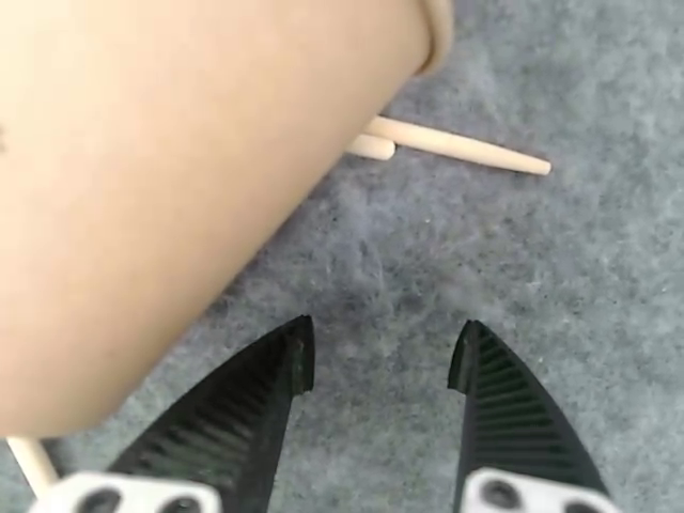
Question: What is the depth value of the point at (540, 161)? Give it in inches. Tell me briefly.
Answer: Its depth is about 5.5 inches.

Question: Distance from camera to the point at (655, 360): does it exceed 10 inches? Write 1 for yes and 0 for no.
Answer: 0

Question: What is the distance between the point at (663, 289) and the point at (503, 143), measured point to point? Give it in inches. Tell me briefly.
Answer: About 2.7 inches, straight-line.

